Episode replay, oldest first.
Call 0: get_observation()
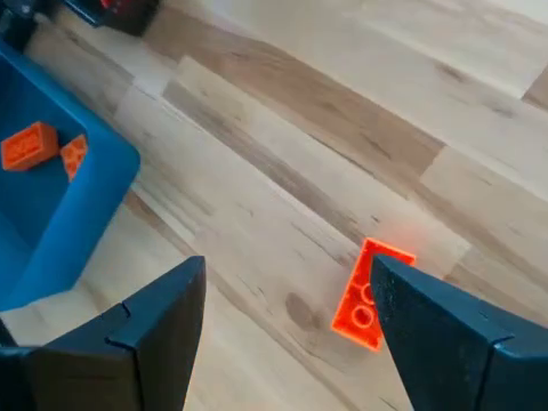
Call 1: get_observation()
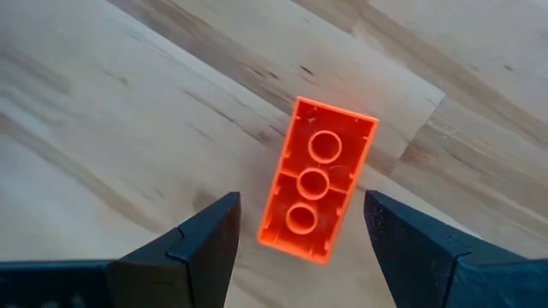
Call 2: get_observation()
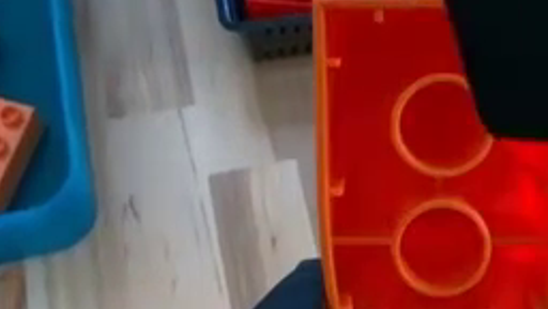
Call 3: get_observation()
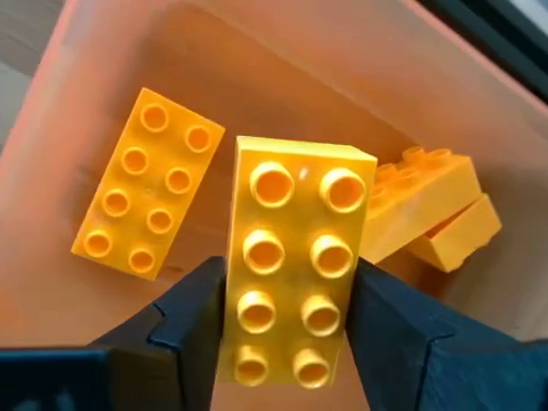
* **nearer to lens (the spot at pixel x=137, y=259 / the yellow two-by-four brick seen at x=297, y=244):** yellow two-by-four brick seen at x=297, y=244
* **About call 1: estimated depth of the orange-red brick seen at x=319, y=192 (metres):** 0.11
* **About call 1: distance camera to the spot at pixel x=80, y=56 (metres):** 0.14
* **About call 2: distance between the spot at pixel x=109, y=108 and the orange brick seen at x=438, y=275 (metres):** 0.29
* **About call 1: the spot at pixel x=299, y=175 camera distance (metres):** 0.11
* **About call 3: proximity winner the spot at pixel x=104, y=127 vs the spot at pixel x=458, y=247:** spot at pixel x=104, y=127
